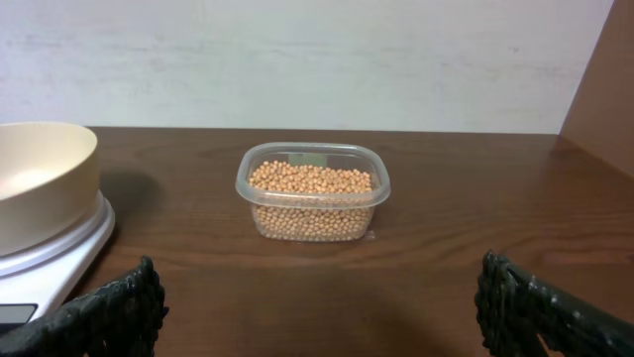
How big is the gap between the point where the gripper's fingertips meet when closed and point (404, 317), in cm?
21.4

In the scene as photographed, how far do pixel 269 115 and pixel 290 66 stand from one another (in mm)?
97

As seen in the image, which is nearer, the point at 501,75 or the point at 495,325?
the point at 495,325

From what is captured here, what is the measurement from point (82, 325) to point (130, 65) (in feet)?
1.905

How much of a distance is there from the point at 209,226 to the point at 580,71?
71.2 centimetres

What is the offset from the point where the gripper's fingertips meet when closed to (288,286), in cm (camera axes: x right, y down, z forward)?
(-2.3, 6.7, 20.5)

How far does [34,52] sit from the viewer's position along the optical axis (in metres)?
0.515

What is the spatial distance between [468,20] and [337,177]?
0.394 metres

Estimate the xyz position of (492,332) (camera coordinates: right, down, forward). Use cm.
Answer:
(4.7, 4.1, 8.3)

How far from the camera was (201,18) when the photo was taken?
0.511 m

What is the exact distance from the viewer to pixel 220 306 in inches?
10.95

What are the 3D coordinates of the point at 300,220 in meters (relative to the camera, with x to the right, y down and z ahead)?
(-0.014, 0.044, 0.326)

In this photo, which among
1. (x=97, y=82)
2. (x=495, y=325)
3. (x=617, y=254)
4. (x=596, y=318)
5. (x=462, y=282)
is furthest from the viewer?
(x=97, y=82)

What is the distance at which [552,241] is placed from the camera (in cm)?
36.9

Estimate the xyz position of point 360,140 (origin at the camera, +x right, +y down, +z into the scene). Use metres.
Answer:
(0.084, -0.066, 0.588)

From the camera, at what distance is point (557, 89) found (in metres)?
0.615

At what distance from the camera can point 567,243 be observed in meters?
0.366

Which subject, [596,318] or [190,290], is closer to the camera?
[596,318]

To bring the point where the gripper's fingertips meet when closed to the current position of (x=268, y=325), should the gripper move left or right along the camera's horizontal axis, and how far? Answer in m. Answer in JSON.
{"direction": "left", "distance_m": 0.037}

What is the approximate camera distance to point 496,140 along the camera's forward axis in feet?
2.012

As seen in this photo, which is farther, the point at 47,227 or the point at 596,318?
the point at 47,227

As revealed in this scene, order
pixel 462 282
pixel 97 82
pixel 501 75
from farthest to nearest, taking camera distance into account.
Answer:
pixel 501 75 → pixel 97 82 → pixel 462 282

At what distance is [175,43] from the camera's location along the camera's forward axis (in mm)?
526

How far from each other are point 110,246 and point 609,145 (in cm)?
76.9

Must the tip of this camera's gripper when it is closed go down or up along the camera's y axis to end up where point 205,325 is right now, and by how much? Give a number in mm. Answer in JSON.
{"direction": "down", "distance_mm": 87}

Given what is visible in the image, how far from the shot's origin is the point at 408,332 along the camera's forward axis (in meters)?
0.263

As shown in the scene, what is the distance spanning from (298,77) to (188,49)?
0.620ft
